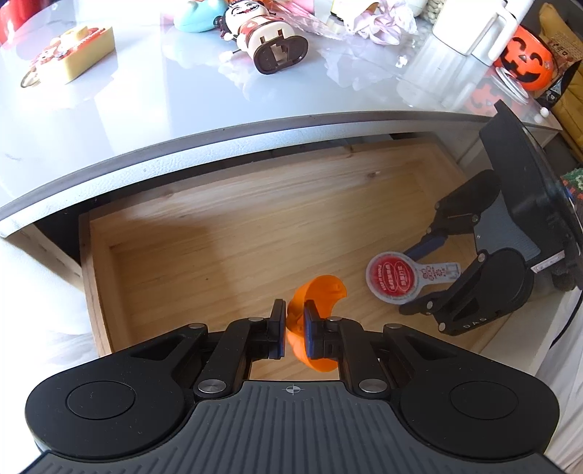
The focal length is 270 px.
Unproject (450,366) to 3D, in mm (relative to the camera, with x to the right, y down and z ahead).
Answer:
(45, 36, 62)

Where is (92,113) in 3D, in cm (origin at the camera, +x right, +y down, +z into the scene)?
(-9.2, -5.8, 9.2)

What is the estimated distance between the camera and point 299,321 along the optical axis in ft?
0.420

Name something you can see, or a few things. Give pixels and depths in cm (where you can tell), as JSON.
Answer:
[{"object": "orange plastic scoop", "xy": [321, 291], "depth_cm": 14.4}, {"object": "yellow box", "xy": [79, 50]}, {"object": "white jug", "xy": [470, 25]}, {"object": "orange pumpkin bucket", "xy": [525, 65]}, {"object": "packet", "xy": [392, 276]}, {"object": "doll toy", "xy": [269, 39], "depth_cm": 11.2}]

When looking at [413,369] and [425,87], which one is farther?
[425,87]

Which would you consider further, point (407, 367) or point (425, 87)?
point (425, 87)

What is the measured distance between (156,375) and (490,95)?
379mm

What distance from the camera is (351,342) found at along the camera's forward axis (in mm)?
83

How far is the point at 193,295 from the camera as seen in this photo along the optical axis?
0.765 ft

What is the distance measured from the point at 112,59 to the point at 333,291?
0.195 m

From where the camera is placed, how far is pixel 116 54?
117mm

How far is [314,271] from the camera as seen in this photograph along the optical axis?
268 millimetres

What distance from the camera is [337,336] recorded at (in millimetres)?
99

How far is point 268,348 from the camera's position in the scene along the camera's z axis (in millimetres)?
96

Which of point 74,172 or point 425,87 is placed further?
point 425,87

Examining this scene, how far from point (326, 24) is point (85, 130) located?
20.5 cm

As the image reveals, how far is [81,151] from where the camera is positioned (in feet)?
0.272

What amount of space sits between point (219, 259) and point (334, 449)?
22.4 centimetres
